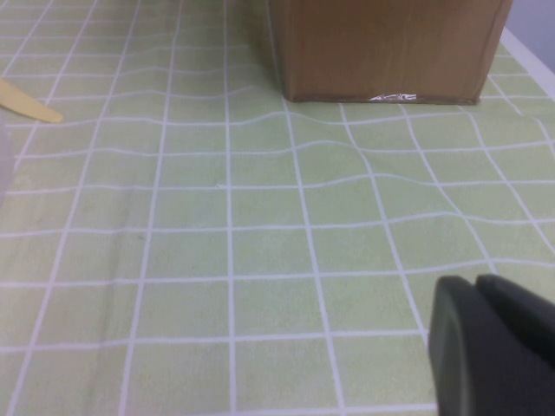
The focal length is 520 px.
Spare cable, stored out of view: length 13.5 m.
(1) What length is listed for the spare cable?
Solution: 13.5 m
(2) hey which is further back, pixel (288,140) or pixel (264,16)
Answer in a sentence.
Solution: Between pixel (288,140) and pixel (264,16), the greater distance from the camera belongs to pixel (264,16).
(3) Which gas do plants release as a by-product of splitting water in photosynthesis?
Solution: Oxygen
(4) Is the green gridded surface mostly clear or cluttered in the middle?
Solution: The middle of the surface is clear, with nothing sitting on it.
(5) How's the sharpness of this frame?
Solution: A bit soft, low detail
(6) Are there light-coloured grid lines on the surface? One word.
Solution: Yes
